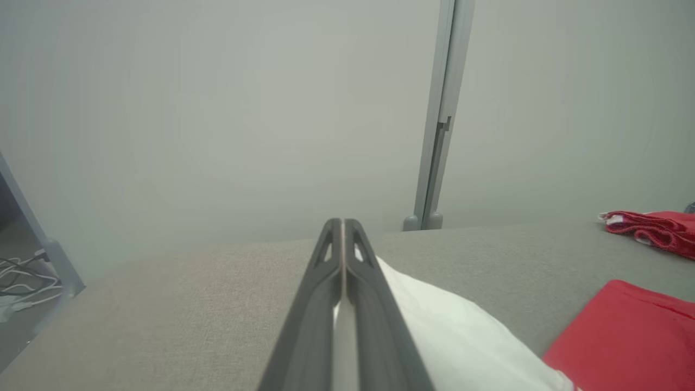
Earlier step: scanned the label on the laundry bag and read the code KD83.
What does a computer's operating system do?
It manages the computer's hardware and lets other programs run on it.

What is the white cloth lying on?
The white cloth is lying on a grey-beige fabric-like surface.

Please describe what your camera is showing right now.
My gripper is pointing over a greyish surface with white and red cloth on it, with pale upright panels behind and some cables at the left.

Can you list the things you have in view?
I can see my gripper, a white cloth, red fabric items, a greyish surface, pale panels with grey posts, and some cables.

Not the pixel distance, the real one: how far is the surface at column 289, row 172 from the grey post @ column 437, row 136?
14.7 inches

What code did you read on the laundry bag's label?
The code on the laundry bag's label was KD83.

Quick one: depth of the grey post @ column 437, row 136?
25.8 inches

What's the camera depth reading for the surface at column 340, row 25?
20.4 inches

